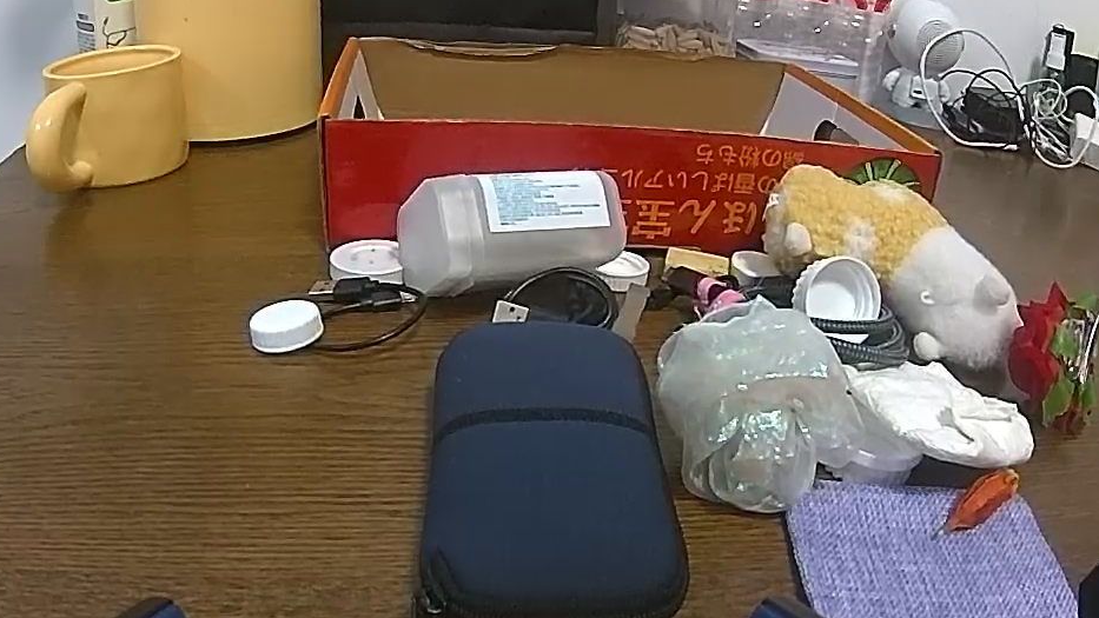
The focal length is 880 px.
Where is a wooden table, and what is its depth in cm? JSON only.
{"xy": [1, 450], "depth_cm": 28.9}
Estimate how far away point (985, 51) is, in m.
0.803
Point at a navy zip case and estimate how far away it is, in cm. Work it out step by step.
Location: (554, 503)
Edges: (424, 507), (664, 466)
Apparent span = √((664 − 424)² + (507 − 466)²) = 243 px
Real span ≈ 7.1 cm
Distance = focal length × real span / apparent span = 880 × 7.1 / 243 = 25.7 cm
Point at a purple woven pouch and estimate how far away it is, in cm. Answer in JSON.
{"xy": [941, 587], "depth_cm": 24.0}
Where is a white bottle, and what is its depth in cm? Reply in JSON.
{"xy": [511, 226], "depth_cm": 34.8}
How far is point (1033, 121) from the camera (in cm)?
76.7
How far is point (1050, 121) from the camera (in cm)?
77.0
